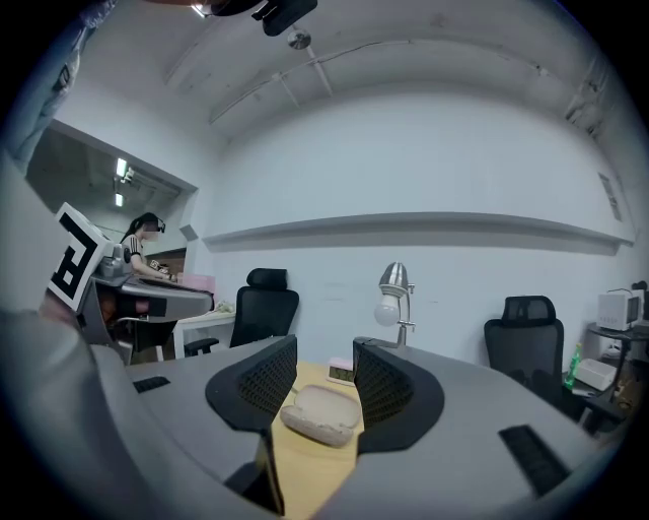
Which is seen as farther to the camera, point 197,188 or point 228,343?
point 197,188

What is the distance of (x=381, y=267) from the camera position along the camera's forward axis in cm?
91.3

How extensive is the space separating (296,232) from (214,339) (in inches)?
38.15

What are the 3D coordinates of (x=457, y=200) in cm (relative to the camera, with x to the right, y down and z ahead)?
(73.3, -33.9, 66.7)

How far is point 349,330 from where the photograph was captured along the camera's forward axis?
918mm

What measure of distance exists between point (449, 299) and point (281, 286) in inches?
42.84

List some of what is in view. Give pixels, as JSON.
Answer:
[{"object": "case", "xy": [322, 414]}]

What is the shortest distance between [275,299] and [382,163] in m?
1.181

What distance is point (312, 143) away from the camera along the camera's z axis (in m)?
1.116

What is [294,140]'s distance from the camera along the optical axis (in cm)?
120.7

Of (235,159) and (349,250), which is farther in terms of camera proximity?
(235,159)

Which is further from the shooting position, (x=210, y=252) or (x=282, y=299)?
(x=210, y=252)

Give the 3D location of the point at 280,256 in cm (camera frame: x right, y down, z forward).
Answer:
(-37.0, -4.0, 120.3)

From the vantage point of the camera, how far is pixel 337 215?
2.996ft

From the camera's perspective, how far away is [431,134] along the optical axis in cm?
76.8

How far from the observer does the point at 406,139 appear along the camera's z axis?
830mm

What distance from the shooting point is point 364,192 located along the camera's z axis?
87.6 centimetres

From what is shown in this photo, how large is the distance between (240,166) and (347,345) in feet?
6.738
